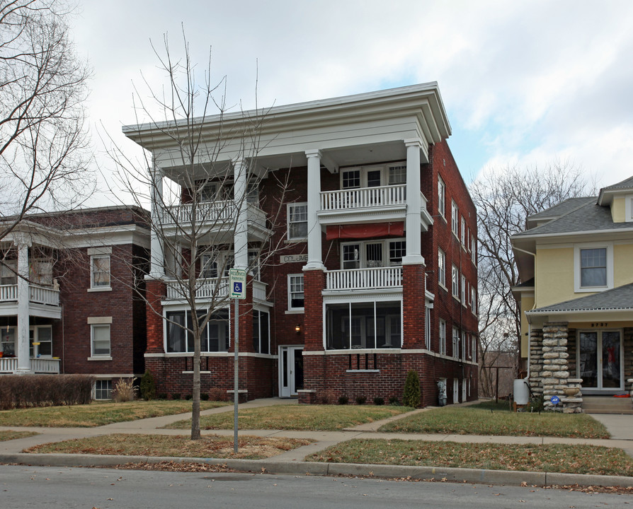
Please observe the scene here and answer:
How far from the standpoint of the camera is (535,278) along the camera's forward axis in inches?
959

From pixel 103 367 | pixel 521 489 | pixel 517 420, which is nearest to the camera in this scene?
pixel 521 489

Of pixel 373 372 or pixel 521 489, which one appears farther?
pixel 373 372

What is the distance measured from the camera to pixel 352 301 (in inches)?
1020

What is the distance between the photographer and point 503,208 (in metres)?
46.3

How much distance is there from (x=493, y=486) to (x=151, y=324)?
828 inches

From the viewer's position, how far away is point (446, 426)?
14781mm

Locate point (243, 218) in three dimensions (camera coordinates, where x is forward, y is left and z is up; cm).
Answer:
(2695, 283, 142)

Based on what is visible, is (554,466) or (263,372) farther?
(263,372)

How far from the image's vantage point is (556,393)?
20.9 meters

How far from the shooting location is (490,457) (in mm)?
10680

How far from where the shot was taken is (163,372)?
1096 inches

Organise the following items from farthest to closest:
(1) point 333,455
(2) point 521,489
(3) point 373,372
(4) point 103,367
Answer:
(4) point 103,367, (3) point 373,372, (1) point 333,455, (2) point 521,489

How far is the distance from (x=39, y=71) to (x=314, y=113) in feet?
35.4

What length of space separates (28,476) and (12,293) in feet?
71.9

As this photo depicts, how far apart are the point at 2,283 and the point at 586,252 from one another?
24946 millimetres

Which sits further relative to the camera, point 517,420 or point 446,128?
point 446,128

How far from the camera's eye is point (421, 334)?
24.8 meters

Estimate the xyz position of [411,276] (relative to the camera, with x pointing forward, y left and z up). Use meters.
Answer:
(24.98, -3.42, -0.81)

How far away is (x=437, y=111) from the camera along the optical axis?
26391mm

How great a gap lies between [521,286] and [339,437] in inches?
646

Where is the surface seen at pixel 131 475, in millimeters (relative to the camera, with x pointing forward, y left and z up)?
(10180, 2727, -3258)

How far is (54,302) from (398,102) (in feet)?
57.9
